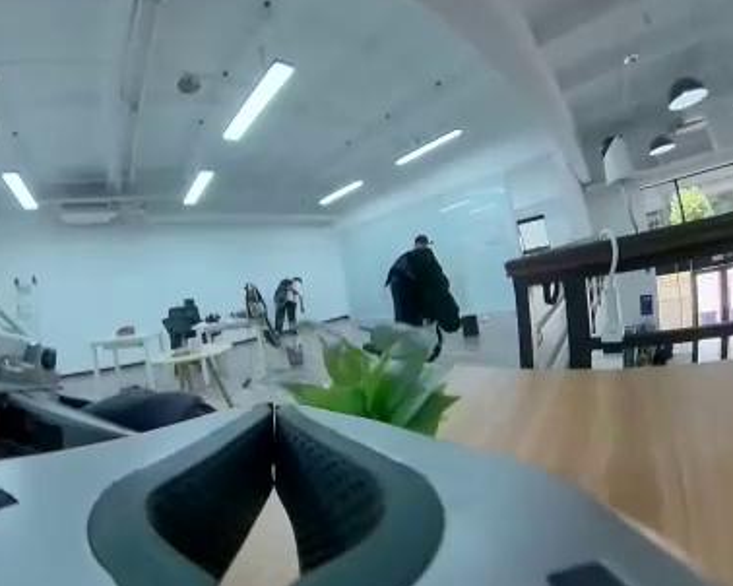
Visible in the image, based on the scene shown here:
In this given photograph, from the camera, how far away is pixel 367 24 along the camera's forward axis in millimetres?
2393

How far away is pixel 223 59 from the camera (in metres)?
2.18

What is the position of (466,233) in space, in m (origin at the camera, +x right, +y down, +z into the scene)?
(1.730, -0.974, 5.082)

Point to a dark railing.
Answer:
(697, 243)

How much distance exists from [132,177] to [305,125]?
2.86 m

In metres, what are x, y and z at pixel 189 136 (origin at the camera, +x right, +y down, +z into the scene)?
(-2.340, -2.169, 3.154)

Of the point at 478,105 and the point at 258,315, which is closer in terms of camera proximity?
the point at 258,315

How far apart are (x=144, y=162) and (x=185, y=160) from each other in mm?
644

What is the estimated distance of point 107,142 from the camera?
2.41 m

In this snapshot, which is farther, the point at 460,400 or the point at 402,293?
the point at 402,293

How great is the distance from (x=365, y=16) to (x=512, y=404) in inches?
134.85

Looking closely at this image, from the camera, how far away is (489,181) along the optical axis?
4841mm

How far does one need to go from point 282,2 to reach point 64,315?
522.7 centimetres

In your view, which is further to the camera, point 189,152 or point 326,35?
point 189,152

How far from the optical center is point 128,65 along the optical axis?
1562 millimetres

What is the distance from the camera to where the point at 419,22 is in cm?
253.5

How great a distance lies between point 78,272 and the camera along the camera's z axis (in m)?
3.19

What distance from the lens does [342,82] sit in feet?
10.64
